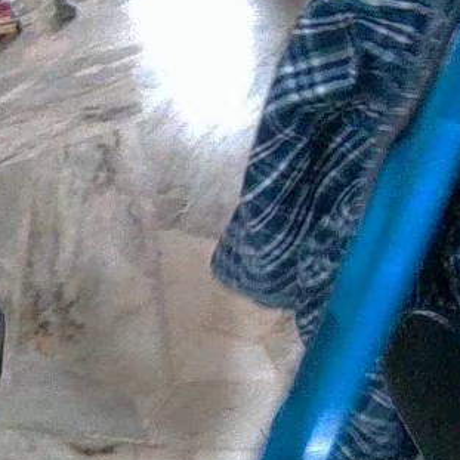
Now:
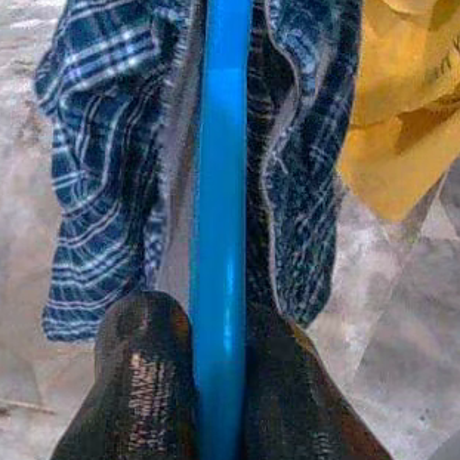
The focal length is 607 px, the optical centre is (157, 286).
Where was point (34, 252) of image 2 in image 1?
[123, 289]
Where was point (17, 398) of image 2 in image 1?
[122, 434]
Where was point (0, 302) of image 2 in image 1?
[95, 341]
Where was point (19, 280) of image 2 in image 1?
[112, 318]
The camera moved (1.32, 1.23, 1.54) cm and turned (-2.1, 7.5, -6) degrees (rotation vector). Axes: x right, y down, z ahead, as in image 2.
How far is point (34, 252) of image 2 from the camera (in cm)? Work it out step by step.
Match in image 1: (123, 289)
Lens distortion: small
Corrected for the turn = (123, 289) rotated by (2.1, -7.5, 6) degrees = (43, 259)
Disparity in x = 43 − 34 = 9 px, too small to triangulate
Depth by eye ≈ 112.8 cm
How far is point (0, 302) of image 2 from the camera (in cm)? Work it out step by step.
Match in image 1: (95, 341)
Lens distortion: small
Corrected for the turn = (95, 341) rotated by (2.1, -7.5, 6) degrees = (9, 309)
Disparity in x = 9 − 0 = 9 px, too small to triangulate
Depth by eye ≈ 105.4 cm
